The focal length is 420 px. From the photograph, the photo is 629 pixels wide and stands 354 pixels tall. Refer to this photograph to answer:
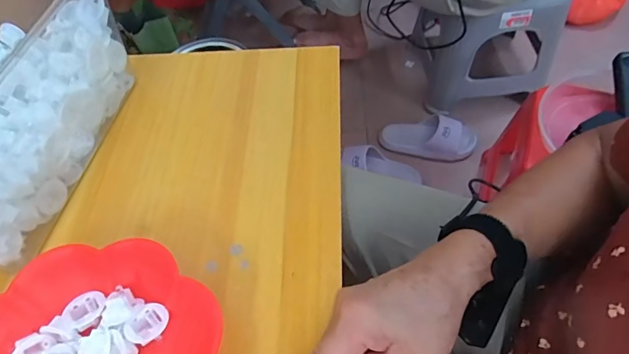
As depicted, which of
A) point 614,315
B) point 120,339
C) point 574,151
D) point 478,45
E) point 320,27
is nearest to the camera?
point 614,315

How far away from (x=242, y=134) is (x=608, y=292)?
1.104ft

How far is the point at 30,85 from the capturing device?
45.1cm

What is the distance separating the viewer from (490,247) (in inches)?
11.02

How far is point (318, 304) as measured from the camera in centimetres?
33.8

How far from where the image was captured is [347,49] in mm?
1061

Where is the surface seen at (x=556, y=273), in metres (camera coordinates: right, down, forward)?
(0.206, 0.082, 0.355)

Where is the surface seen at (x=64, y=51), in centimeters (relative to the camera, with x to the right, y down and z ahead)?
(-26.5, -13.3, 44.0)

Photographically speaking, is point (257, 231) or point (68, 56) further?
point (68, 56)

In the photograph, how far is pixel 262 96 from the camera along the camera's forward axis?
0.47 meters

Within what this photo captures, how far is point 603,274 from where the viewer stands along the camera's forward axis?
243 mm

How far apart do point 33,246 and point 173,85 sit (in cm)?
22.0

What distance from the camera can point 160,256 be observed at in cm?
33.2

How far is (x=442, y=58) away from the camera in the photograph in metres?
1.06

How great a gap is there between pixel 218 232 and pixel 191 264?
0.118ft

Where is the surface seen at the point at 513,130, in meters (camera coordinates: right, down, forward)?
(0.437, -0.102, 0.915)

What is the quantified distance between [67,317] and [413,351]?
26.2 centimetres

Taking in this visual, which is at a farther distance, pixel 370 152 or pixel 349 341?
pixel 370 152

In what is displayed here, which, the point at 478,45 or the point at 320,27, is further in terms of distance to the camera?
the point at 320,27

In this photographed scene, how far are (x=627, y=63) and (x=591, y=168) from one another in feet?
1.64

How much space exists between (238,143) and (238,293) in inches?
6.32

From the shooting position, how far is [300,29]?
1.14 meters

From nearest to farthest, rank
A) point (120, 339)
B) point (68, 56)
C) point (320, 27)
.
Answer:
point (120, 339) < point (68, 56) < point (320, 27)
